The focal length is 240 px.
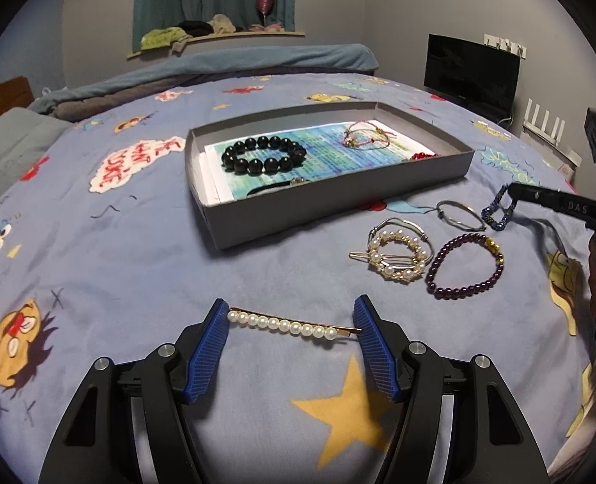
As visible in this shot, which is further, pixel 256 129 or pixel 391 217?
pixel 256 129

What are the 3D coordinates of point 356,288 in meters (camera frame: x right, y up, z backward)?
(0.033, -0.026, -0.131)

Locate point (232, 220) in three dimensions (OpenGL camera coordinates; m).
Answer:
(-0.040, 0.013, -0.141)

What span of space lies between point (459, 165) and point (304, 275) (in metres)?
0.212

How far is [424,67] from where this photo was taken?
1283mm

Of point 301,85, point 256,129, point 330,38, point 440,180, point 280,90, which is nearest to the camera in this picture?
point 440,180

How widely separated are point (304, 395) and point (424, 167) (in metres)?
0.196

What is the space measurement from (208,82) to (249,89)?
39.7 centimetres

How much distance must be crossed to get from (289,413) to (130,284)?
126mm

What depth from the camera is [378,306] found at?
12.2 cm

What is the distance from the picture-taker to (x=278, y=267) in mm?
144

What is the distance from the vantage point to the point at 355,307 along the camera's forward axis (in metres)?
0.116

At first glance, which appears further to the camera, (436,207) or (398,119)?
(398,119)

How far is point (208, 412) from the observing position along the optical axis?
0.261 ft

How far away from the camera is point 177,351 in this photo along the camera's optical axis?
68 millimetres

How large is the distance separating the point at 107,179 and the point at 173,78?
2.800ft

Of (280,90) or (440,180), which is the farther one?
(280,90)

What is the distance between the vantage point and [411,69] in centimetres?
141.4

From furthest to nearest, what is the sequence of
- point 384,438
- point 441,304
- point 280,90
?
point 280,90 > point 441,304 > point 384,438

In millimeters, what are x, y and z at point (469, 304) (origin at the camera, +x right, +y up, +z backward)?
(104, -38, -115)

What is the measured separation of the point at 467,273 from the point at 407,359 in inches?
3.97

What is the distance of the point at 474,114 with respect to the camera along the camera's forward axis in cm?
57.8

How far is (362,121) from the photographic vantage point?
0.336 metres
